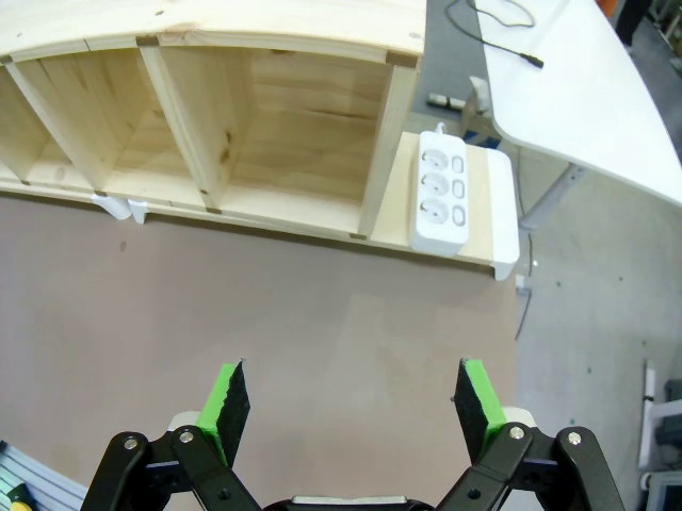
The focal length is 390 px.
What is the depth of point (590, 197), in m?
1.748
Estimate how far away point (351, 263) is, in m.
0.533
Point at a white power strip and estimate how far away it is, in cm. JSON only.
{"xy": [439, 226], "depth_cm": 46.1}
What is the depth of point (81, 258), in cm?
50.5
